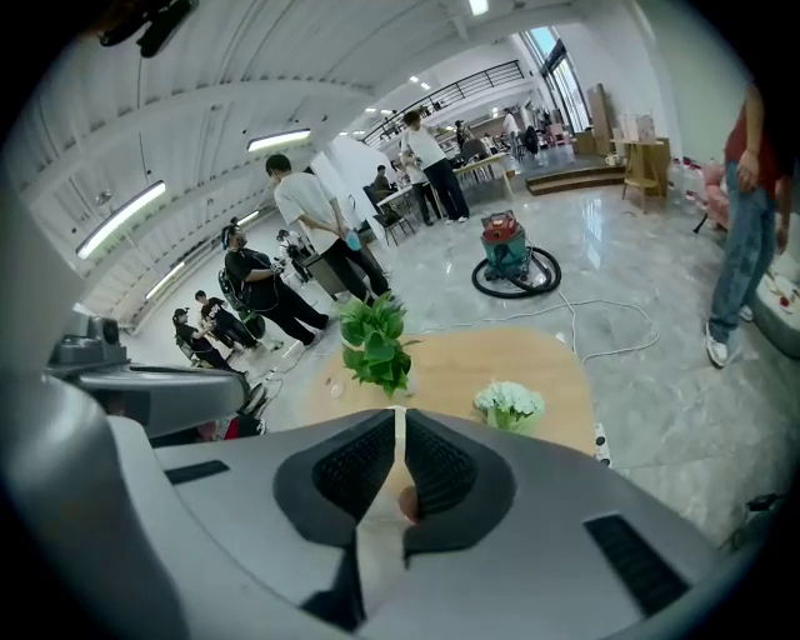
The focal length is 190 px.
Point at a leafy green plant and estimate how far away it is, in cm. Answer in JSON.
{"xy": [376, 368], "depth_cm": 39.8}
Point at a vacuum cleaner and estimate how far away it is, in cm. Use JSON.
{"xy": [509, 256], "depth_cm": 117.1}
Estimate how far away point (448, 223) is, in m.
2.90
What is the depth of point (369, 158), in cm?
401.1
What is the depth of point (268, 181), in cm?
333.9
